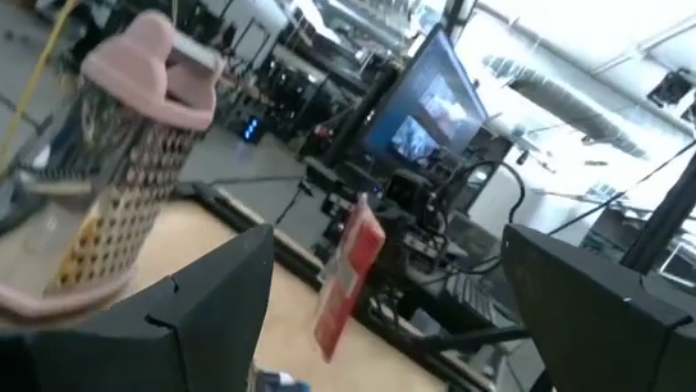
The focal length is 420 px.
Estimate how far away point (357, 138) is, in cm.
124.4
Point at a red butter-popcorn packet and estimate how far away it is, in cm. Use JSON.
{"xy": [361, 242], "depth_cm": 41.4}
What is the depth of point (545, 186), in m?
5.36
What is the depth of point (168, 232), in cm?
60.7
